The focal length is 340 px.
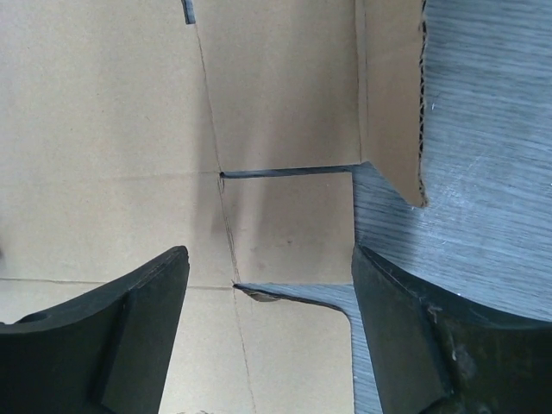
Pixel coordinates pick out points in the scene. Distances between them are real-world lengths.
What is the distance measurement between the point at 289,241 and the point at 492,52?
105mm

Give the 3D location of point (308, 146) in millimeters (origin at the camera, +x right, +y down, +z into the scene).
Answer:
(15, -27, 140)

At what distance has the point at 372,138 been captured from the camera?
0.432 feet

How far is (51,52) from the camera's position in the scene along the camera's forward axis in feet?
0.497

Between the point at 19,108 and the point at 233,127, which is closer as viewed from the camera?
the point at 233,127

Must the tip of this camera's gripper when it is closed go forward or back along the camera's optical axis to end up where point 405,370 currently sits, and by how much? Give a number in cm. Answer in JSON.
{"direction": "back", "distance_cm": 6.0}

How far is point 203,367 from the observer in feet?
0.668

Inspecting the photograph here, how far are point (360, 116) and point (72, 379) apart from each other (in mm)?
121

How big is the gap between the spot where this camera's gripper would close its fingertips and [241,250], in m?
0.021

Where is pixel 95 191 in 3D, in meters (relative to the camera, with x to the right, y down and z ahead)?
(-0.091, -0.010, 0.175)

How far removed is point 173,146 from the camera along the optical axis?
0.154 metres

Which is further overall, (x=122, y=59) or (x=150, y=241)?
(x=150, y=241)

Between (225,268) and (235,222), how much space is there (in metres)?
0.027

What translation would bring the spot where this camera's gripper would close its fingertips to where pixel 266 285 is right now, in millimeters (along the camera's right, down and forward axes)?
(-1, 20, 22)

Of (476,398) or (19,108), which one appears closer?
(476,398)

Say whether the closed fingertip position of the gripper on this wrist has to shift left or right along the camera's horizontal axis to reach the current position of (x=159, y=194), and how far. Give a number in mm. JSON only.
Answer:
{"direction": "left", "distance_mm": 53}

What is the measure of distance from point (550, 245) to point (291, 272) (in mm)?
107

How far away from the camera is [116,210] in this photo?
175 mm

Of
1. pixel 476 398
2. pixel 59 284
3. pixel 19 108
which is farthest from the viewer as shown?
pixel 59 284

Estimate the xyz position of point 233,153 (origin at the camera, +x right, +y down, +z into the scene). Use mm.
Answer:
(-17, -25, 149)

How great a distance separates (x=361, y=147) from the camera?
136 millimetres

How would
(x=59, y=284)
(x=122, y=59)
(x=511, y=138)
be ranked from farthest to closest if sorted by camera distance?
(x=59, y=284)
(x=122, y=59)
(x=511, y=138)

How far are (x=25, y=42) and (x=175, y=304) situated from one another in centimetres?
13.7

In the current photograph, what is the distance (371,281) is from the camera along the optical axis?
12.0 centimetres

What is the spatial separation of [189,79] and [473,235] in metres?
0.135

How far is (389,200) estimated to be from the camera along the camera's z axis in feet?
0.463

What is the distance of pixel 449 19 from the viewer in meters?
0.114
